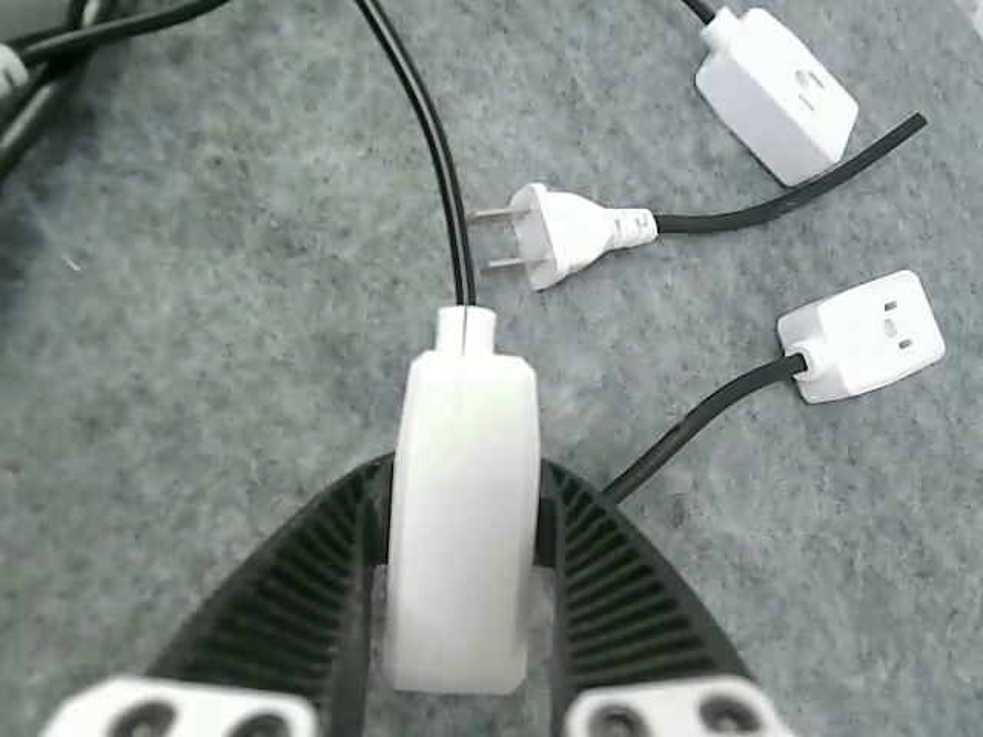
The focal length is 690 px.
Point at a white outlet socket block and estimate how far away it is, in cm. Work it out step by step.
Position in the image: (463, 538)
Endpoints: (451, 693), (479, 307)
Apparent size = √((479 − 451)² + (693 − 307)²) = 387 px
Real size ≈ 6.4 cm
Depth = focal length × real size ÷ apparent size = 690 × 6.4 ÷ 387 = 11.4 cm
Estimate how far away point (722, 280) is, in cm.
20.5
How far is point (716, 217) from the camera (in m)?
0.205
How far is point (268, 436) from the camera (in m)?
0.134
